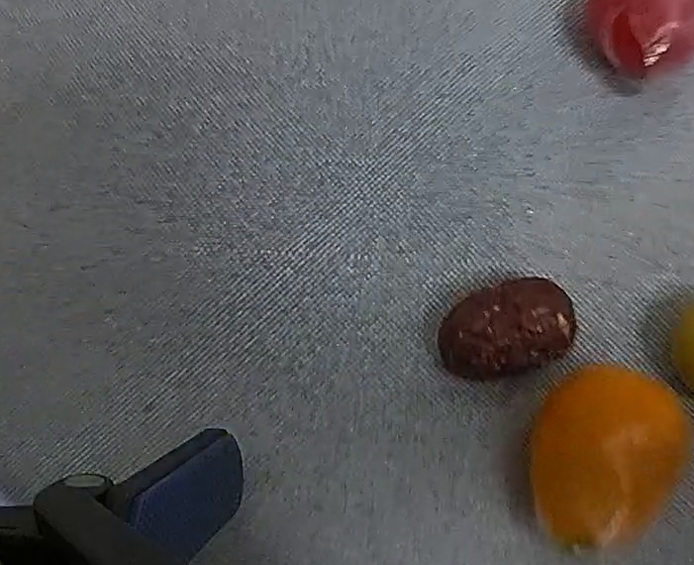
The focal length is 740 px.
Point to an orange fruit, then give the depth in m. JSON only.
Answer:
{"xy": [608, 452], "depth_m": 0.138}

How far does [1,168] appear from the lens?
0.194 m

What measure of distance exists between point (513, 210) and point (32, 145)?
0.134 meters

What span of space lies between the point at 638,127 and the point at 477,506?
0.106m

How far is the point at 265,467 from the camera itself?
0.547 feet

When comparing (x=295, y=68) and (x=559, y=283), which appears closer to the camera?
(x=559, y=283)

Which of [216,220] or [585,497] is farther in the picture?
[216,220]

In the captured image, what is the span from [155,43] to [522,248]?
11.8 centimetres

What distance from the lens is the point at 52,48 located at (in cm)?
20.3

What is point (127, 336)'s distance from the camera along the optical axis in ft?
0.584

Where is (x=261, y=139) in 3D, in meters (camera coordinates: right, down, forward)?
(-0.023, -0.037, 0.189)

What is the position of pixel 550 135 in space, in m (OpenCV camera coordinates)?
(0.052, -0.038, 0.183)

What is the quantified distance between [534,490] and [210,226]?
100 millimetres

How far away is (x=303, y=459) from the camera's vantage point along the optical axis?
0.166 m

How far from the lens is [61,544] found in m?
0.086

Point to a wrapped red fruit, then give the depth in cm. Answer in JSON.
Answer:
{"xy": [645, 20], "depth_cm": 16.5}

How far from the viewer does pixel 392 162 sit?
0.605 ft

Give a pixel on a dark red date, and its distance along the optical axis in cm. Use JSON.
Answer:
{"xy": [504, 326], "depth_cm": 16.1}

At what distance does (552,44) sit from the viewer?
0.620 ft

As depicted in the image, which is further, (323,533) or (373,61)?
(373,61)
